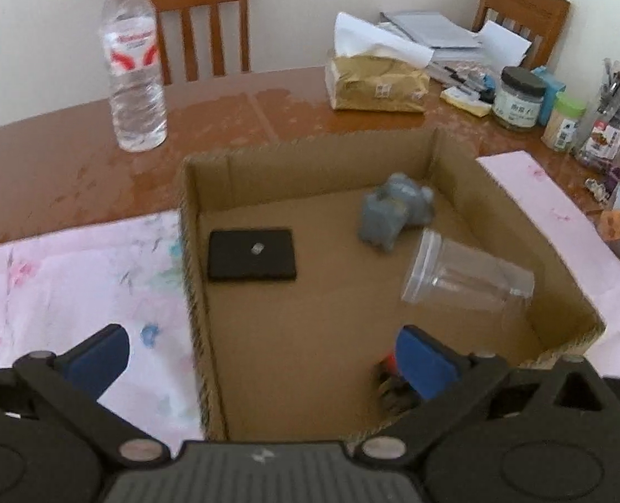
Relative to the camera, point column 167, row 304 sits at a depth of 30 centimetres.
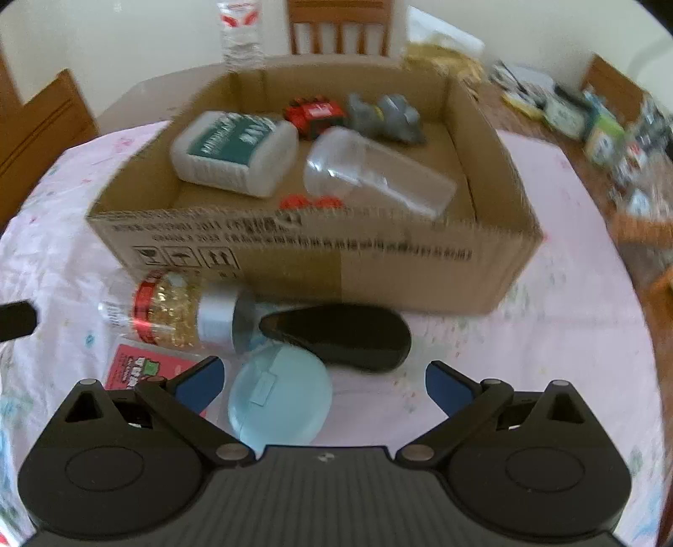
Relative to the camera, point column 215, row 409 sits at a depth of 16 centimetres.
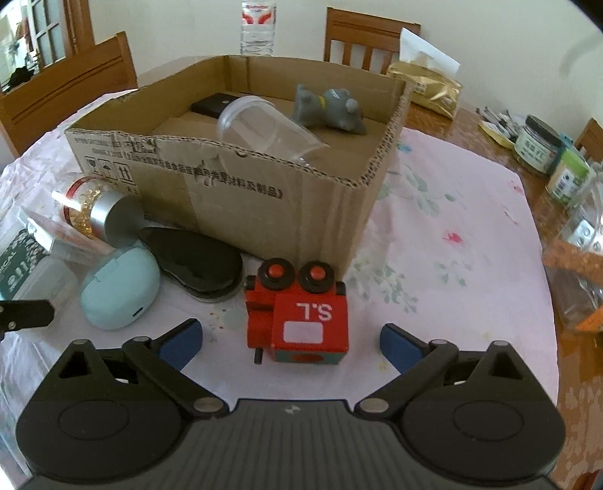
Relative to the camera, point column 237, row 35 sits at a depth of 102 centimetres.
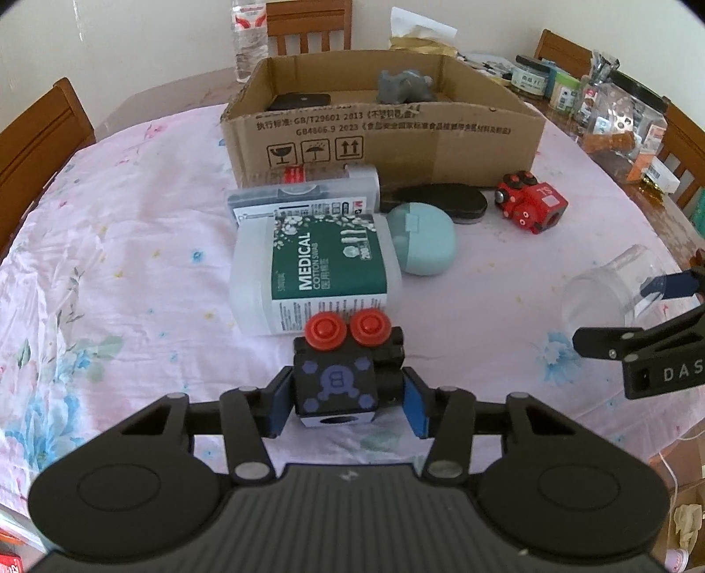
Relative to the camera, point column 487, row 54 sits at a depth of 110 centimetres.
